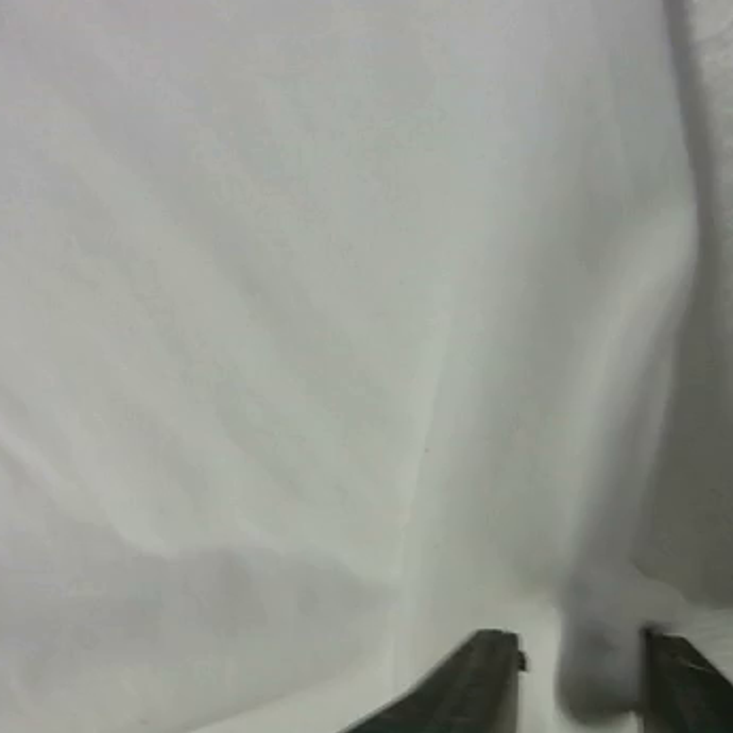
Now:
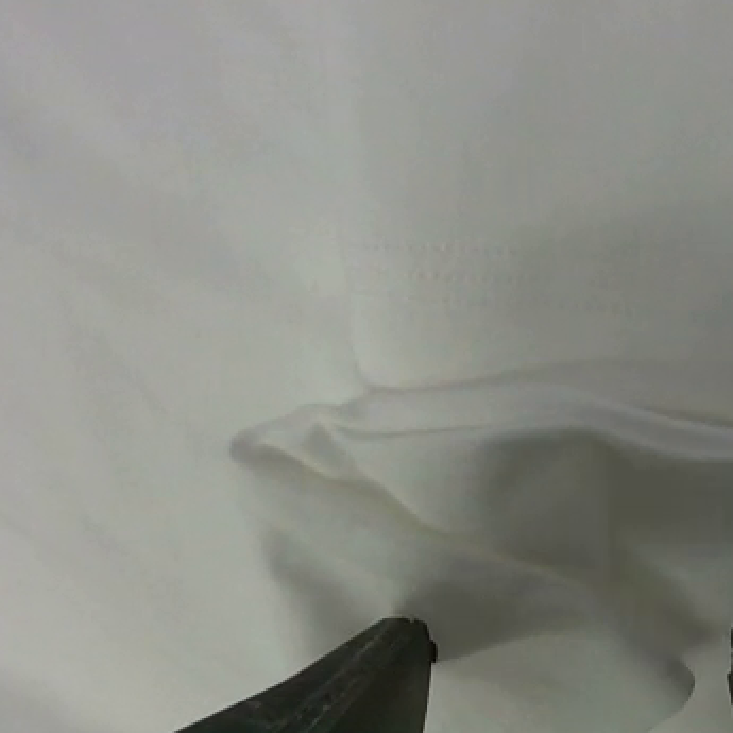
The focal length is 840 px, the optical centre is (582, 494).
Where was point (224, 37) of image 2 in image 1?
out of view
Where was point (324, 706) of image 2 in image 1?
on the gripper
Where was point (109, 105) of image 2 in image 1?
out of view
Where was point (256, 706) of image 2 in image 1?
on the gripper
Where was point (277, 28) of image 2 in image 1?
out of view
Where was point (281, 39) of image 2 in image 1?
out of view
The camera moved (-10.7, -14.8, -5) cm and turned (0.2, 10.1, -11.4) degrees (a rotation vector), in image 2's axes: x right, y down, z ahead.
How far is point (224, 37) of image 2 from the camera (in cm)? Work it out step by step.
Same point in image 1: out of view, so can't triangulate
Depth by eye ≈ 12.8 cm
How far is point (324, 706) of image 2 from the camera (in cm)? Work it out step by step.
Same point in image 1: it moves with the camera, so can't triangulate
Depth by eye ≈ 10.7 cm
